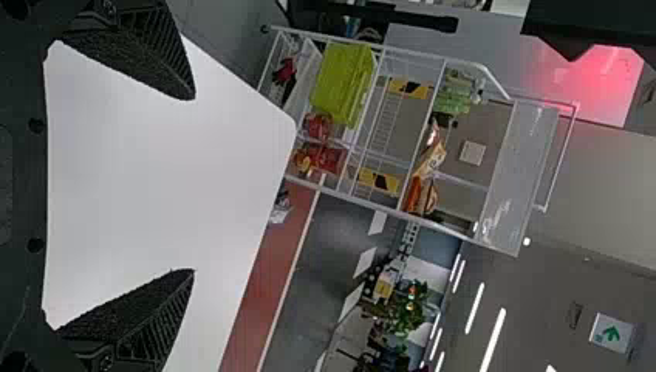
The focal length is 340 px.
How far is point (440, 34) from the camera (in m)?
2.185
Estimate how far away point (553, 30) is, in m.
1.424
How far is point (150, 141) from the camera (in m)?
0.307
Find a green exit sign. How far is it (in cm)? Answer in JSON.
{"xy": [610, 332], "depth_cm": 249.3}
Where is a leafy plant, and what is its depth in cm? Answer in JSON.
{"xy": [409, 315], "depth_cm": 895.1}
